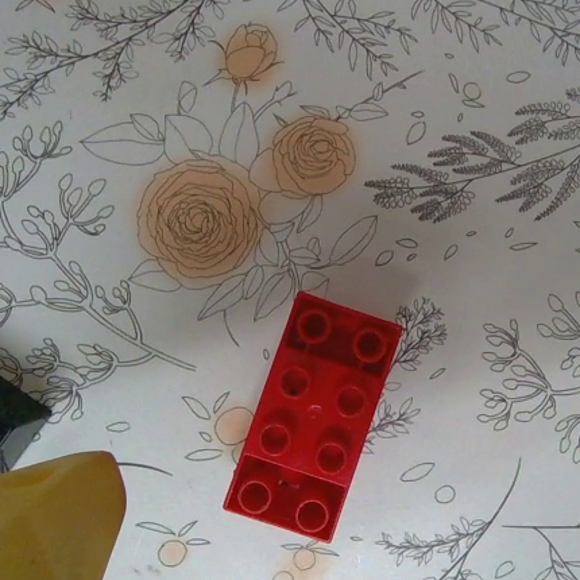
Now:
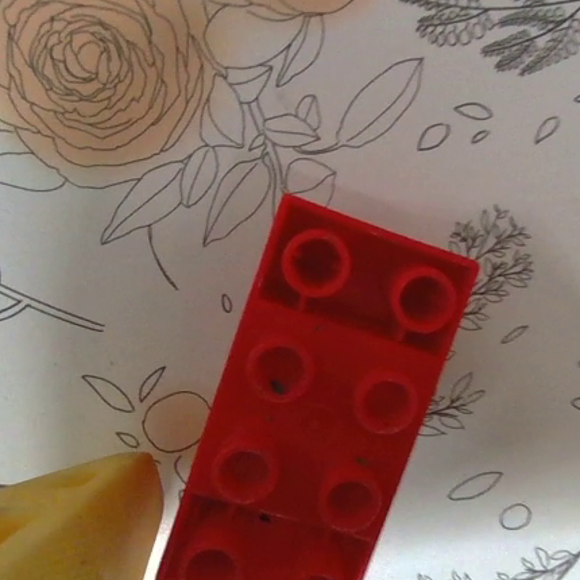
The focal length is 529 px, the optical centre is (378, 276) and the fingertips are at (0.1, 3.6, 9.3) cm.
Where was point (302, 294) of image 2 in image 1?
[307, 343]
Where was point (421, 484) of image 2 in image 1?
[382, 470]
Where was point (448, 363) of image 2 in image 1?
[397, 391]
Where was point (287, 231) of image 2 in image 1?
[299, 310]
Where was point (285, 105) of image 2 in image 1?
[301, 243]
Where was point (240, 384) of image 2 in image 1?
[273, 390]
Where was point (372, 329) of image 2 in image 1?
[345, 363]
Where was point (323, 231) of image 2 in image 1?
[317, 310]
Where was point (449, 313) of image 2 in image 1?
[383, 352]
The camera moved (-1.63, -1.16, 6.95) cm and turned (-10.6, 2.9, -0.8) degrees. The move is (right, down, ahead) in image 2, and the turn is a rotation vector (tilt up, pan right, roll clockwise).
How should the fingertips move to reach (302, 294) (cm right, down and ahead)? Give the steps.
In image 1: (307, 343)
Lens distortion: small
With the camera's turn undone = (307, 343) rotated by (10.6, -2.9, 0.8) degrees = (280, 244)
Disparity in y = 244 - 294 = -50 px
Pixels from centre = 244 - 276 = -32 px
Depth = (focal length × move down - pixels from centre × move ahead) / disparity = (529 × (-1.16) - (-32) × 6.95) / (-50) = (-613.64 - (-222.4)) / (-50) = -391.24 / (-50) = 7.8 cm
Right of the camera = (x - centre x) × depth / focal length = (302 - 378) × 7.8 / 529 = -1.1 cm
Down from the camera = (y - centre y) × depth / focal length = (294 - 276) × 7.8 / 529 = 0.3 cm
From the fingertips = (right, down, depth) - fingertips = (-1.1, 0.3, 7.8) - (0.1, 3.6, 9.3) = (-1.2, -3.3, -1.5) cm
Would closing now pinch that exact spot? no
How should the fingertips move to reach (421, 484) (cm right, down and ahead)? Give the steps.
In image 1: (382, 470)
Lens distortion: small
With the camera's turn undone = (382, 470) rotated by (10.6, -2.9, 0.8) degrees = (354, 365)
Disparity in y = 365 - 484 = -119 px
Pixels from centre = 365 - 276 = 89 px
Depth = (focal length × move down - pixels from centre × move ahead) / disparity = (529 × (-1.16) - 89 × 6.95) / (-119) = (-613.64 - 618.55) / (-119) = -1232.19 / (-119) = 10.4 cm
Right of the camera = (x - centre x) × depth / focal length = (421 - 378) × 10.4 / 529 = 0.8 cm
Down from the camera = (y - centre y) × depth / focal length = (484 - 276) × 10.4 / 529 = 4.1 cm
From the fingertips = (right, down, depth) - fingertips = (0.8, 4.1, 10.4) - (0.1, 3.6, 9.3) = (0.7, 0.5, 1.1) cm
Would closing now pinch that exact spot? maybe
